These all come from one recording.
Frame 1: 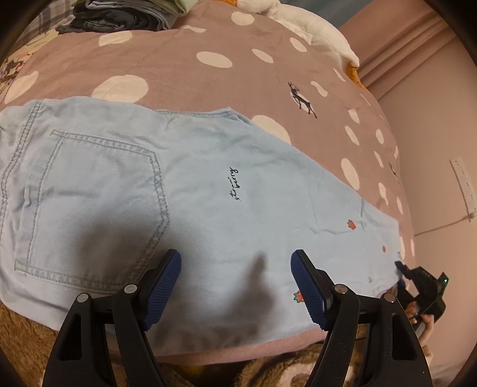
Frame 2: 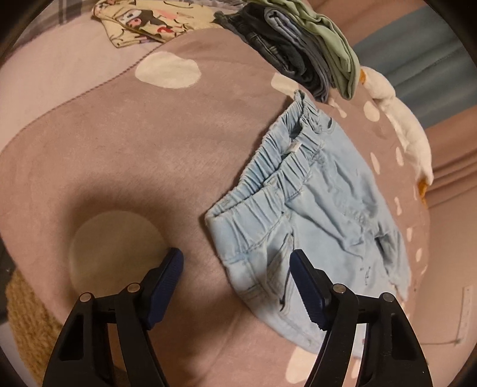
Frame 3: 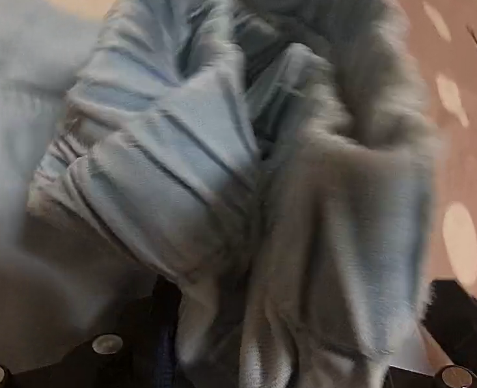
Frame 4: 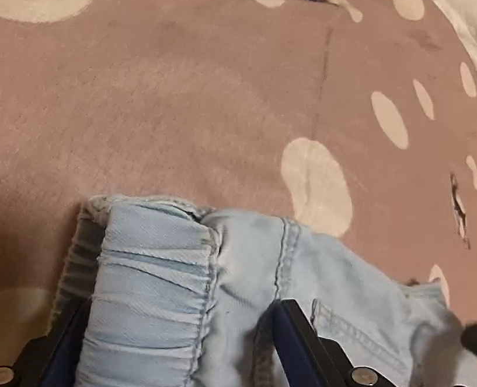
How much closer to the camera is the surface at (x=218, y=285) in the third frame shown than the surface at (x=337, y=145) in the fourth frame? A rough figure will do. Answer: 17 centimeters
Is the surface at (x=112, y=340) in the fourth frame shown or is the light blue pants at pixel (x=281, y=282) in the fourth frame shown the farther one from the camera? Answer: The light blue pants at pixel (x=281, y=282) in the fourth frame shown
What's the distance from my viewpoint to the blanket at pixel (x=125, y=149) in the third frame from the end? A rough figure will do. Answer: 11 centimeters
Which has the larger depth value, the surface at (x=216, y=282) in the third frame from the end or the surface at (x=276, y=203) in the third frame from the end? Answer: The surface at (x=276, y=203) in the third frame from the end
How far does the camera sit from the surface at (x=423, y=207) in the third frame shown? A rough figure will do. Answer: 6 centimeters
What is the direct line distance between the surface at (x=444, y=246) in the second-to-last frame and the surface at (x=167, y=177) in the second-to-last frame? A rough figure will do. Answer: 28 centimeters
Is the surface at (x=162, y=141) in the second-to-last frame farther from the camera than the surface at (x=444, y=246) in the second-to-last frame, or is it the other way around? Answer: The surface at (x=444, y=246) in the second-to-last frame
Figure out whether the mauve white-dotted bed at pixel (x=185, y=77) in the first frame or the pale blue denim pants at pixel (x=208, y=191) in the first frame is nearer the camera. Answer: The pale blue denim pants
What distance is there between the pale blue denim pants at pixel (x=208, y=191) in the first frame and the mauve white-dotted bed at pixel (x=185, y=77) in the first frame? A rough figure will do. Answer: 17 centimeters
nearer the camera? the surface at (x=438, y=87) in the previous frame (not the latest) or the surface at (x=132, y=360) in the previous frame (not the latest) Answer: The surface at (x=132, y=360) in the previous frame (not the latest)
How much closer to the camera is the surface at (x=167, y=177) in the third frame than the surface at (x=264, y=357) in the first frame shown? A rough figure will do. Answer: 6 centimeters
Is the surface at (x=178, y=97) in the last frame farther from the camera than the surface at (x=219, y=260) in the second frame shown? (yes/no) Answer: Yes
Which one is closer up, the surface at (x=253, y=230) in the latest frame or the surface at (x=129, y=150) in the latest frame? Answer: The surface at (x=253, y=230) in the latest frame
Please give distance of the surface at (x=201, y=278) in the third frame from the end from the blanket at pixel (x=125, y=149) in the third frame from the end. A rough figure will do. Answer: 10 centimeters
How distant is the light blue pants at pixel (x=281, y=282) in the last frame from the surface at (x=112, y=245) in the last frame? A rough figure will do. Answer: 6 centimeters
